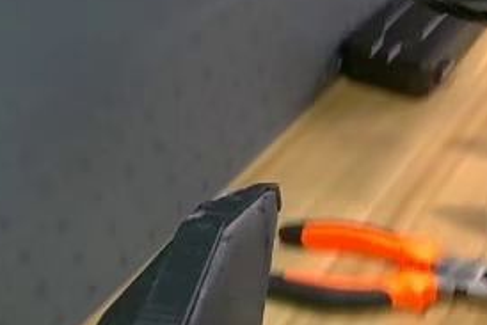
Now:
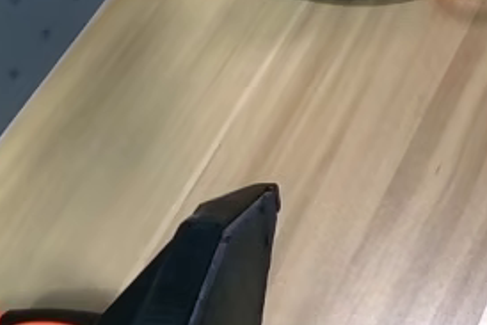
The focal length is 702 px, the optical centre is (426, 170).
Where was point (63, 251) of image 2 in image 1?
out of view
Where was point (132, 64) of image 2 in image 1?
out of view
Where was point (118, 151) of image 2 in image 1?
out of view
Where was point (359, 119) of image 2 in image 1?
out of view
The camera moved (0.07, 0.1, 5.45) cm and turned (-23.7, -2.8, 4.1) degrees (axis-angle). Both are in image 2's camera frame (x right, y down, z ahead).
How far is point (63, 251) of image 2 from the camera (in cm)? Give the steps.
Same point in image 1: out of view, so can't triangulate
Depth by eye ≈ 29.4 cm
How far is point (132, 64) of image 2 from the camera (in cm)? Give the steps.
Same point in image 1: out of view, so can't triangulate
Depth by eye ≈ 33.3 cm
